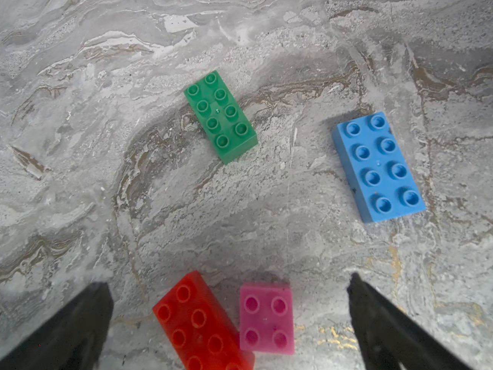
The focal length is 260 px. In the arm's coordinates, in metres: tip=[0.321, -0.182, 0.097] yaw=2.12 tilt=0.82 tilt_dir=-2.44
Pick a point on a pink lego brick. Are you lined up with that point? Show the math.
Pink lego brick: at (266, 301)
Where the gripper would land if it went straight down: (251, 275)
Error right in the image ≈ 0.011 m
Error up in the image ≈ -0.013 m
Image right, in the arm's axes = (cos(yaw), sin(yaw)) = (cos(2.12), sin(2.12)) = (-0.522, 0.853)
Image up, in the arm's axes = (-sin(yaw), cos(yaw)) = (-0.853, -0.522)
Move = error right * image right + error up * image up = 0.011 * (-0.522, 0.853) + (-0.013) * (-0.853, -0.522) = (0.005, 0.016) m
Goal = tip + move = (0.321, -0.182) + (0.005, 0.016) = (0.326, -0.166) m
Distance to move = sqrt(0.005^2 + 0.016^2) = 0.017 m
Lined up (within 0.02 m)? 0.017 < 0.02, so yes
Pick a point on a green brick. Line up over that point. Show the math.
Green brick: at (228, 128)
Where the gripper would land if it went straight down: (251, 275)
Error right in the image ≈ -0.012 m
Error up in the image ≈ 0.095 m
Image right, in the arm's axes = (cos(yaw), sin(yaw)) = (cos(2.12), sin(2.12)) = (-0.522, 0.853)
Image up, in the arm's axes = (-sin(yaw), cos(yaw)) = (-0.853, -0.522)
Move = error right * image right + error up * image up = -0.012 * (-0.522, 0.853) + 0.095 * (-0.853, -0.522) = (-0.075, -0.060) m
Goal = tip + move = (0.321, -0.182) + (-0.075, -0.060) = (0.246, -0.242) m
Distance to move = sqrt((-0.075)^2 + (-0.060)^2) = 0.096 m
Lined up before moving (within 0.02 m)? 0.096 >= 0.02, so no
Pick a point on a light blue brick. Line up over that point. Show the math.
Light blue brick: at (385, 191)
Where the gripper would land if it went straight down: (251, 275)
Error right in the image ≈ 0.088 m
Error up in the image ≈ 0.047 m
Image right, in the arm's axes = (cos(yaw), sin(yaw)) = (cos(2.12), sin(2.12)) = (-0.522, 0.853)
Image up, in the arm's axes = (-sin(yaw), cos(yaw)) = (-0.853, -0.522)
Move = error right * image right + error up * image up = 0.088 * (-0.522, 0.853) + 0.047 * (-0.853, -0.522) = (-0.086, 0.051) m
Goal = tip + move = (0.321, -0.182) + (-0.086, 0.051) = (0.235, -0.131) m
Distance to move = sqrt((-0.086)^2 + 0.051^2) = 0.100 m
Lined up before moving (within 0.02 m)? 0.100 >= 0.02, so no
